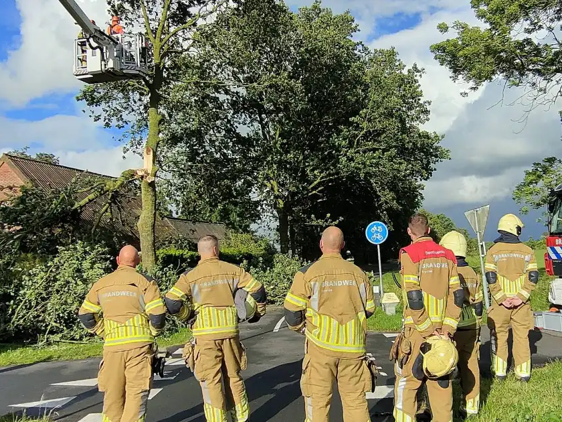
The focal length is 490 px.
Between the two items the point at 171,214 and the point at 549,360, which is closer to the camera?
the point at 549,360

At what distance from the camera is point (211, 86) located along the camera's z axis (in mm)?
16938

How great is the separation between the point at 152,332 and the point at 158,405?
1.86m

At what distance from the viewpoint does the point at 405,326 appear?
436 cm

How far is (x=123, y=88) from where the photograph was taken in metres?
17.1

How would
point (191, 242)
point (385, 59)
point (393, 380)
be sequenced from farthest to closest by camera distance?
point (385, 59)
point (191, 242)
point (393, 380)

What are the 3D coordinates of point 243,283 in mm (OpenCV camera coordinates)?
(-356, 704, 4806)

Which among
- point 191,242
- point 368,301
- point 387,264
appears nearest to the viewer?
point 368,301

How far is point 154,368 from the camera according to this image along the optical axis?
4640mm

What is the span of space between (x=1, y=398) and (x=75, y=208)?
764 cm

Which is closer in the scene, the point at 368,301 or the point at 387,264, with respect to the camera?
the point at 368,301

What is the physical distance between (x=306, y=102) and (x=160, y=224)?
8.07 meters

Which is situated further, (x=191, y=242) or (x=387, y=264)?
(x=387, y=264)

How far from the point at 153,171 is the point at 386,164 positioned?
36.6 feet

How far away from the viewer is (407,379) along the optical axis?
4219 millimetres

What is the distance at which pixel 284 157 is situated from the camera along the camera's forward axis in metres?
22.0

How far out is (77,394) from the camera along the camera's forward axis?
22.9 feet

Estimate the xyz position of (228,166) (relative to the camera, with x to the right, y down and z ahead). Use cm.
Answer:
(-231, -198, 2204)

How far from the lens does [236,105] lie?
887 inches

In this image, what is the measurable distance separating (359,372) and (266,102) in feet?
58.1

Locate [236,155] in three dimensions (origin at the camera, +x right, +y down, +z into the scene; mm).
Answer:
(-2011, -2550, 22630)

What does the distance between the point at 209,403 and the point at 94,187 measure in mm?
11885

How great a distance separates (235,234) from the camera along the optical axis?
90.6 feet
